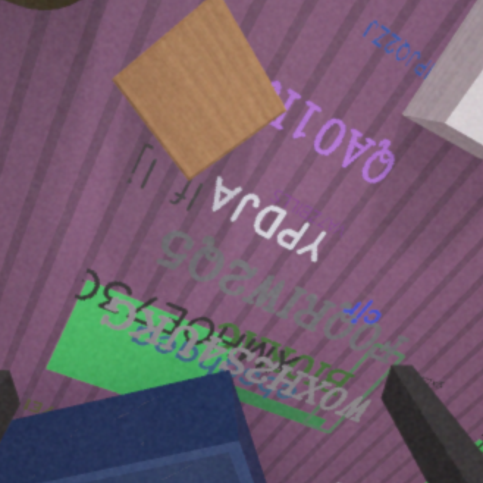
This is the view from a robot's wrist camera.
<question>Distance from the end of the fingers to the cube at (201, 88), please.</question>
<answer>Around 0.093 m, I'd say.</answer>
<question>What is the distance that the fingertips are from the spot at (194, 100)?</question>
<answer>About 0.090 m from the spot at (194, 100).</answer>
